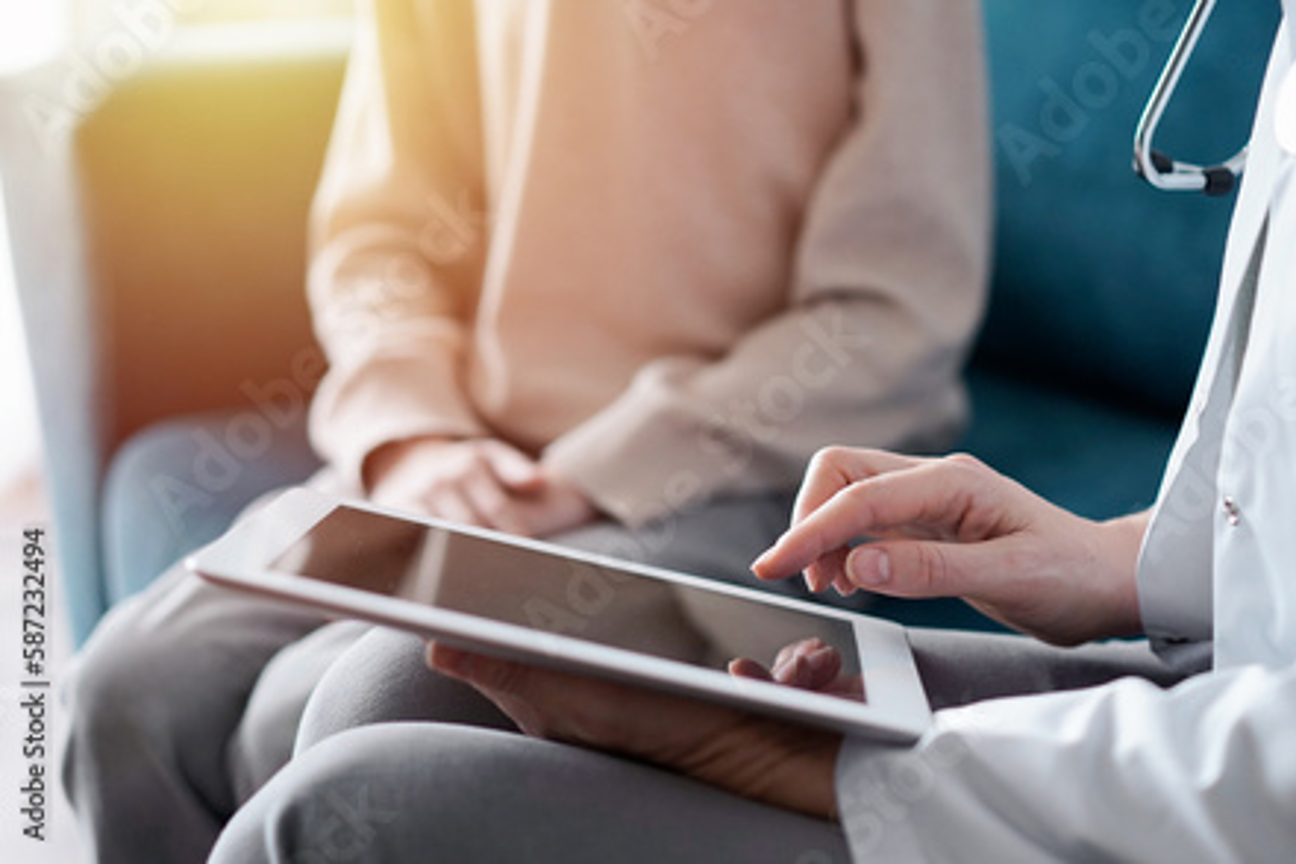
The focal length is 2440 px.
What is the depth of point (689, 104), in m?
1.13
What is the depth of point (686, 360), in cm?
115.1
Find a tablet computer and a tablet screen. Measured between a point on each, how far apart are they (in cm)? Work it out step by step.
Tablet computer: at (565, 612), depth ≈ 75.8 cm
Tablet screen: at (559, 595), depth ≈ 77.7 cm
Gap across the image ≈ 0.5 cm
Depth gap = 77.7 - 75.8 = 1.9 cm
Total distance = √(gap across the image² + depth gap²) = √(0.5² + 1.9²) = 2.0 cm
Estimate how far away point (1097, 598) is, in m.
0.85
